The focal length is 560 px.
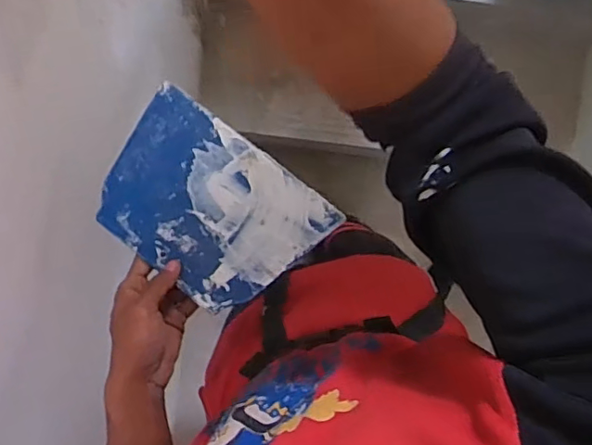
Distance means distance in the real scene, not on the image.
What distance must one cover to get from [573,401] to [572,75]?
1.184 m

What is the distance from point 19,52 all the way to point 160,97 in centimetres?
13.2

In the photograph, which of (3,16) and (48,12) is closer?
(3,16)

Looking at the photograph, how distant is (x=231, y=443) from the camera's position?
34.1 cm

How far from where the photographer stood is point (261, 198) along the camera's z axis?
1.755ft

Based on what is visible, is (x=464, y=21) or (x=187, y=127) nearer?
(x=187, y=127)

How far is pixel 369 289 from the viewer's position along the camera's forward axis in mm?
587

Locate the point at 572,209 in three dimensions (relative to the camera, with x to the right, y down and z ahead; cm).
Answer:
(13.3, -0.6, 27.1)

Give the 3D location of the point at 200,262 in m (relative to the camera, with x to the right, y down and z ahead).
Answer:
(-0.088, 0.037, 0.523)

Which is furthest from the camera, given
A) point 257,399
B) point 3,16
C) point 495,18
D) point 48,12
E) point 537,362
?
point 495,18

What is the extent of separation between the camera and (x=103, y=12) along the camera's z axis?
0.633m

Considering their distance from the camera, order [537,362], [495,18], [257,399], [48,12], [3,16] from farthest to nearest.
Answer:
[495,18] > [48,12] > [3,16] > [257,399] > [537,362]

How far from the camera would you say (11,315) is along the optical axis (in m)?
0.496

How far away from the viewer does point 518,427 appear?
0.759 feet

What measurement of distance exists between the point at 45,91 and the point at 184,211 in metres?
0.169

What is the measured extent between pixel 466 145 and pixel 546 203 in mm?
47

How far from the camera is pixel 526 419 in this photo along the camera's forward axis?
23.2 centimetres

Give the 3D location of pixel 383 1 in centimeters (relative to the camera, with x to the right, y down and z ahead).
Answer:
(3.8, -9.6, 24.4)

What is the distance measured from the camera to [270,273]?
51.8 centimetres

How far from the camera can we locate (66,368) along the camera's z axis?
23.59 inches

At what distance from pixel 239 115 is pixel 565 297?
1004 mm

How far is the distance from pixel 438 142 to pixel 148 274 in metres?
0.331

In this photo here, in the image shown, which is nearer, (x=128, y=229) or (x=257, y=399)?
(x=257, y=399)
